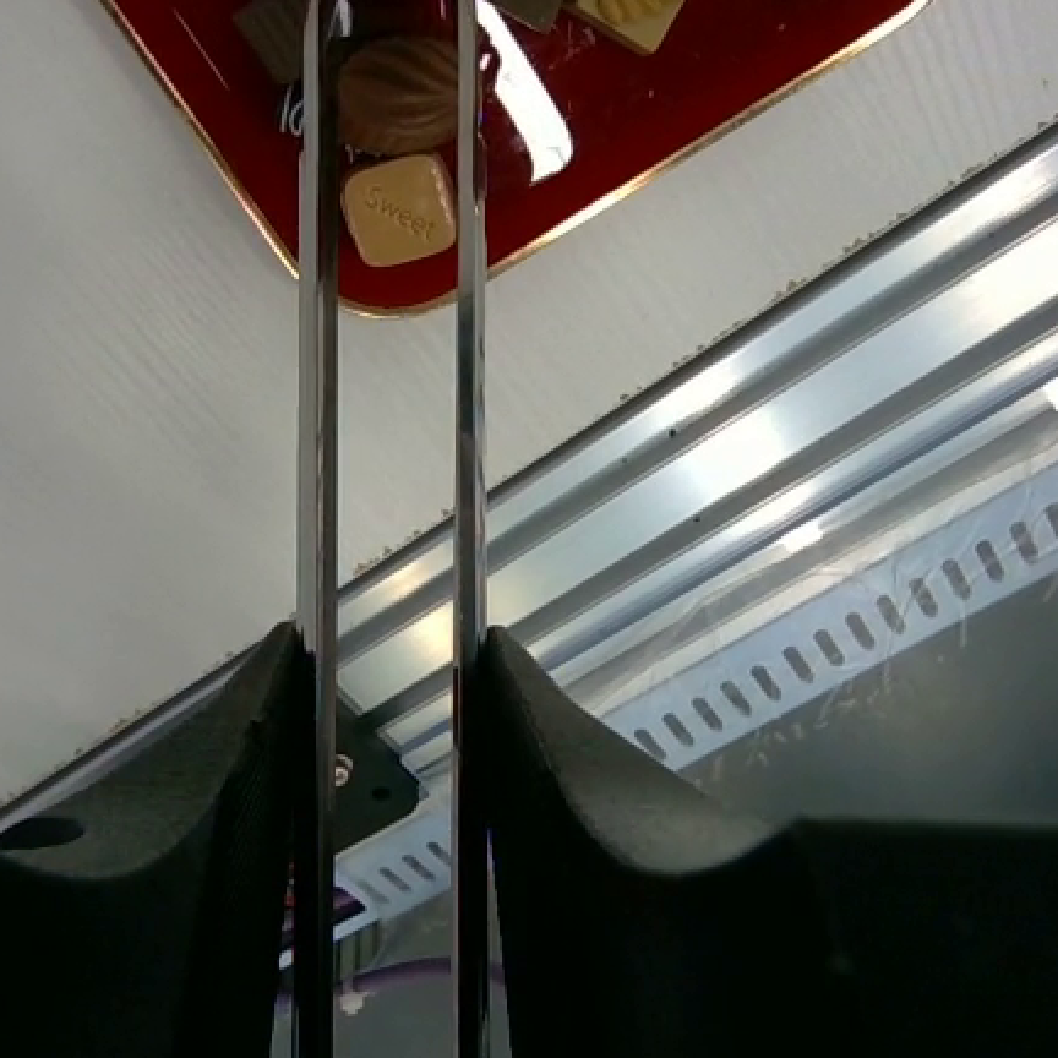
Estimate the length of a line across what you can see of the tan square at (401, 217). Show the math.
Actual size ≈ 2.3 cm
Edges: (387, 160), (412, 260)
Size in the image = √((412 - 387)² + (260 - 160)²) = 103 px
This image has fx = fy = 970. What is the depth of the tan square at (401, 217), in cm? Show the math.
Depth = focal length · actual size / size in the image = 970 · 2.3 / 103 = 21.7 cm
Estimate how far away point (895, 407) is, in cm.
26.8
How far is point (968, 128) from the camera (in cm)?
23.2
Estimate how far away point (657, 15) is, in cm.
20.2
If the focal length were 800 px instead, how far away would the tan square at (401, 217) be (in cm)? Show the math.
Depth = focal length · actual size / size in the image = 800 · 2.3 / 103 = 17.9 cm
